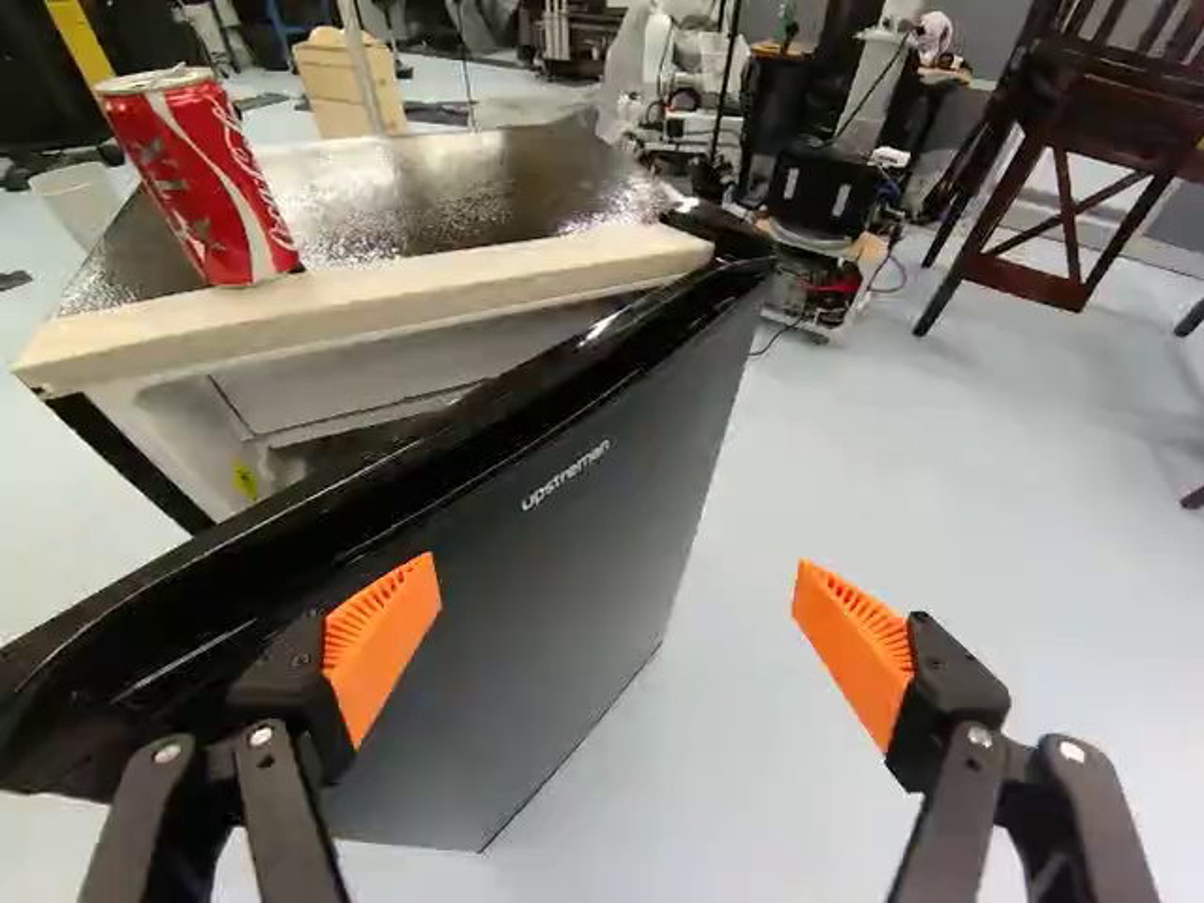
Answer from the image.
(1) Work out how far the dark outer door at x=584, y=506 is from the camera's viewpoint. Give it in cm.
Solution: 32.9 centimeters
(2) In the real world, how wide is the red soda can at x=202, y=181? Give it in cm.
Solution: 5.7 centimeters
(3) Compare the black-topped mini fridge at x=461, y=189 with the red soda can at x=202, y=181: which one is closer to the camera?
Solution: The red soda can
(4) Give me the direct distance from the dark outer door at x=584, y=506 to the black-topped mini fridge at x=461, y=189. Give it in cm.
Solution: 31.9 centimeters
